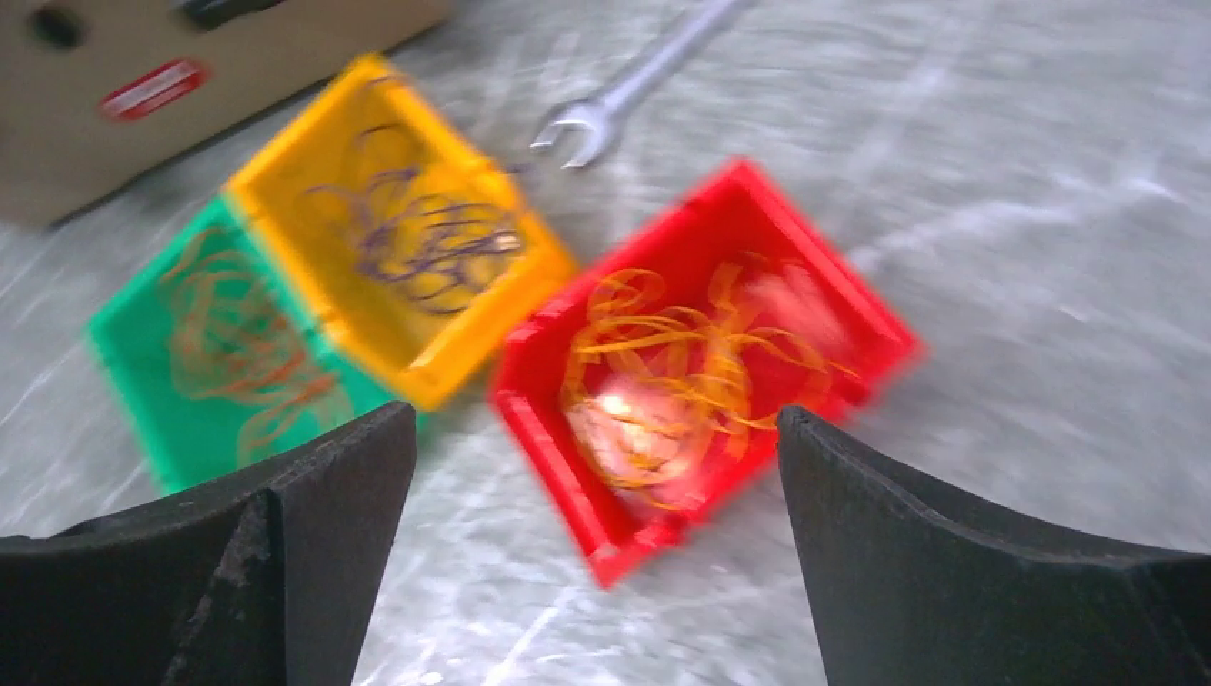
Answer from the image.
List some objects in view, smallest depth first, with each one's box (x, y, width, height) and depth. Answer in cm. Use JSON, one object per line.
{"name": "red plastic bin", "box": [491, 159, 433, 428], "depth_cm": 31.7}
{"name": "green plastic bin", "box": [87, 197, 307, 297], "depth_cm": 35.7}
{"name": "metal wrench", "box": [530, 0, 224, 169], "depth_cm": 40.2}
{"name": "yellow plastic bin", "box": [226, 56, 351, 354], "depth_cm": 41.2}
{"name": "cardboard box", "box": [0, 0, 453, 227], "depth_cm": 41.6}

